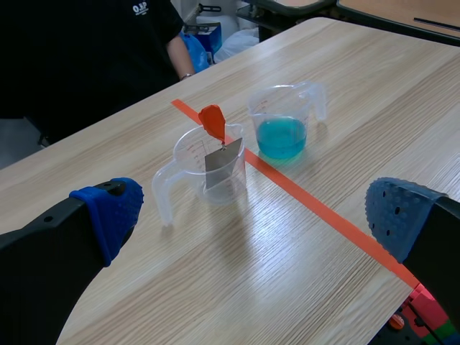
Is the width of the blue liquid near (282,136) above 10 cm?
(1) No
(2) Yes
1
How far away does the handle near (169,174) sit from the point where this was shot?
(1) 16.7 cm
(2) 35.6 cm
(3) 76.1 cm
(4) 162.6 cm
2
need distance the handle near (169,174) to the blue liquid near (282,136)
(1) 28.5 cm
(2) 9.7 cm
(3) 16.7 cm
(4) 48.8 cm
3
